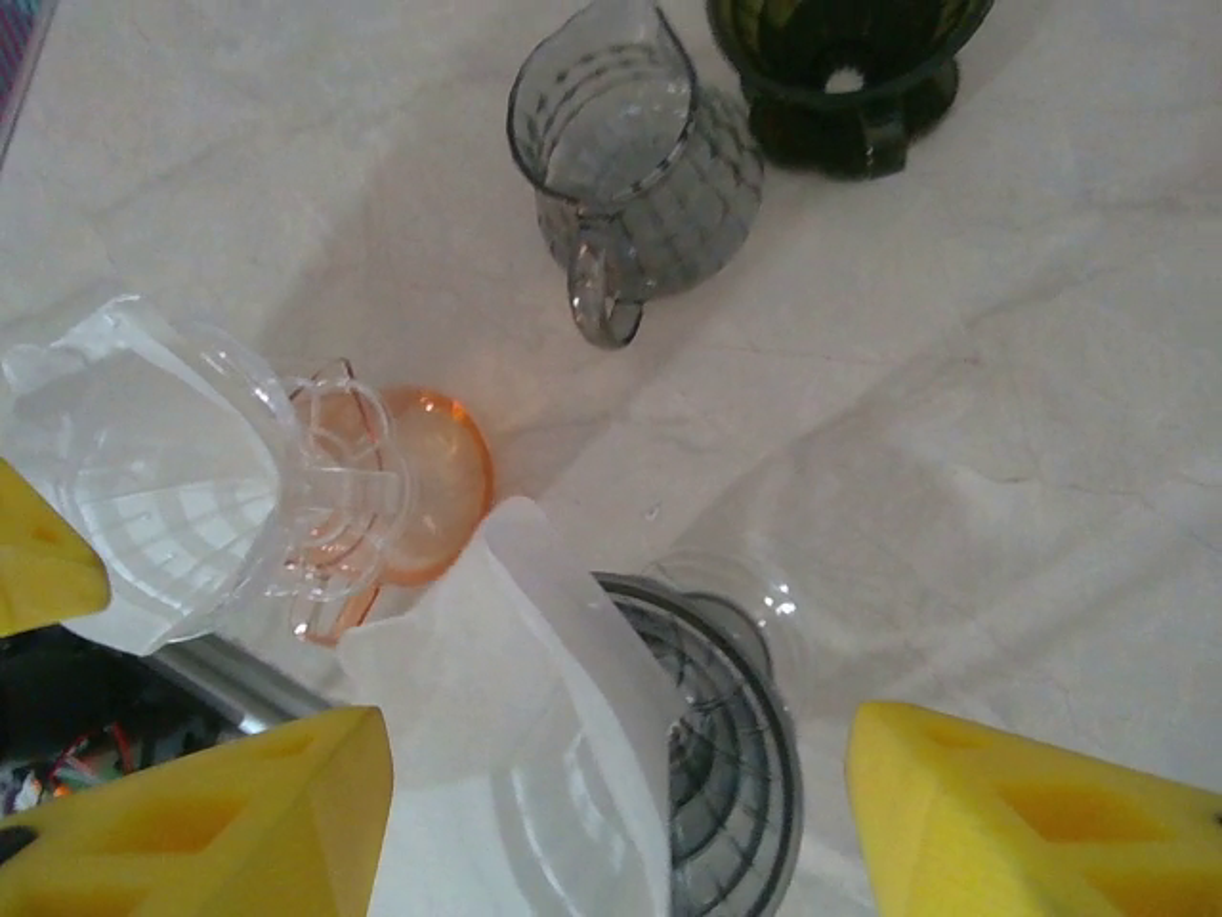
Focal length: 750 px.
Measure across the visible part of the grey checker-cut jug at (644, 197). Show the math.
Physical size ≈ 11.9 cm
Endpoints: (530, 53), (707, 276)
Apparent size = √((707 - 530)² + (276 - 53)²) = 285 px
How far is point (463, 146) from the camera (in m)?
0.41
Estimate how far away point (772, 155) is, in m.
0.36
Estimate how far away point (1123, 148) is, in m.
0.32
